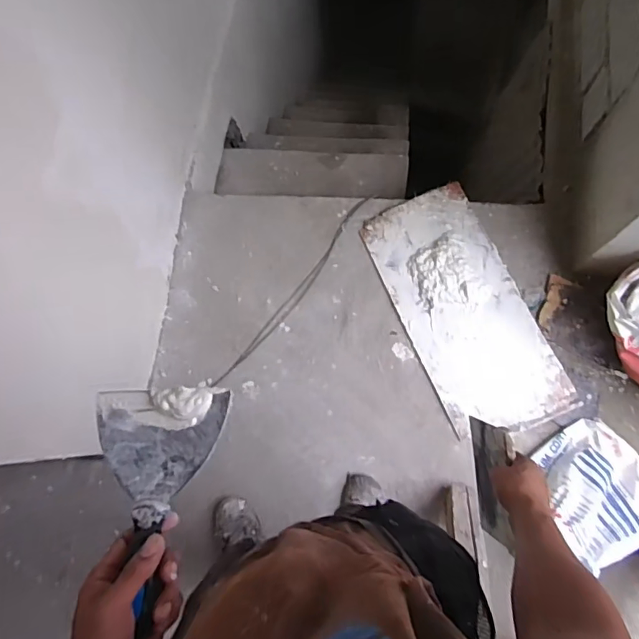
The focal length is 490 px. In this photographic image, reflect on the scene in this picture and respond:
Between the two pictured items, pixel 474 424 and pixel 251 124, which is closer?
pixel 474 424

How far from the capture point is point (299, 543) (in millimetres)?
549

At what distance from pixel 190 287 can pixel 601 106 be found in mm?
1388

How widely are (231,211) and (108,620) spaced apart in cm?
131.2

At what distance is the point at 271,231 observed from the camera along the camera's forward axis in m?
1.591

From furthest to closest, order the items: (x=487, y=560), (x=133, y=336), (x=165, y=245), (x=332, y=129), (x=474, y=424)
(x=332, y=129), (x=165, y=245), (x=133, y=336), (x=487, y=560), (x=474, y=424)

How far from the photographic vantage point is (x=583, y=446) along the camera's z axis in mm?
1346

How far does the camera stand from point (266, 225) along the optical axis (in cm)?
159.4

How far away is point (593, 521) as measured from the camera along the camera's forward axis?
124.9 centimetres

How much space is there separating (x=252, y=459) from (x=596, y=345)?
3.480ft

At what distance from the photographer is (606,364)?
1.420 metres

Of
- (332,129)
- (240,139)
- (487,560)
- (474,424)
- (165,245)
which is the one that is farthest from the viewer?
(332,129)

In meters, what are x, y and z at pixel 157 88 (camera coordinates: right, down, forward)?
(-0.474, -0.687, 1.410)

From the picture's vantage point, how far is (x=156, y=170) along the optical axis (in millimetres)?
1445

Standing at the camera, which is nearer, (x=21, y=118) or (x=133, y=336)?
(x=21, y=118)

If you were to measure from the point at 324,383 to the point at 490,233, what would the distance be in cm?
71.0

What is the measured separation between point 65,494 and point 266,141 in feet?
5.164

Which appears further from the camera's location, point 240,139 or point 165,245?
point 240,139

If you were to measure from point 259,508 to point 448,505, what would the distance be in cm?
51.9

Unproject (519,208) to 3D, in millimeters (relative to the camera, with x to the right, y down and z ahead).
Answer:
(652, -366, 1524)

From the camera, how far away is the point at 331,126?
244.2 centimetres

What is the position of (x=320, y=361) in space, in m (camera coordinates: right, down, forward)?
(0.009, 0.117, 1.511)

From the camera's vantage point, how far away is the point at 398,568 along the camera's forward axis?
57.7 cm
